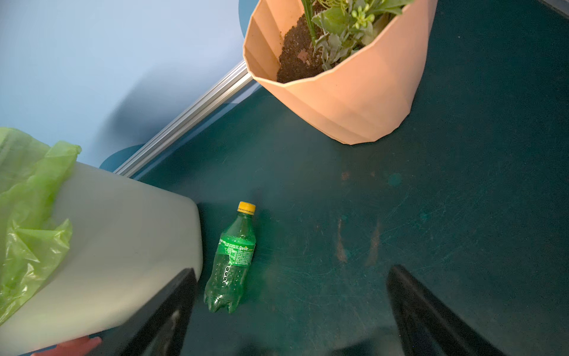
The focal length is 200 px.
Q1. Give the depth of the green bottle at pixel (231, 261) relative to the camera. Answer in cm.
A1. Roughly 31.5 cm

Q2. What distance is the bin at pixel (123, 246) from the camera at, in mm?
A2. Roughly 291 mm

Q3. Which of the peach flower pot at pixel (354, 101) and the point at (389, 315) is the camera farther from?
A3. The point at (389, 315)

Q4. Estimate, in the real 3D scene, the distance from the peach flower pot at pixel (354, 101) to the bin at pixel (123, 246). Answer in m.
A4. Roughly 0.363 m

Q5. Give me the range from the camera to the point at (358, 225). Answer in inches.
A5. Roughly 11.0 in

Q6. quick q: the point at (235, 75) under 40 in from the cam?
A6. Yep

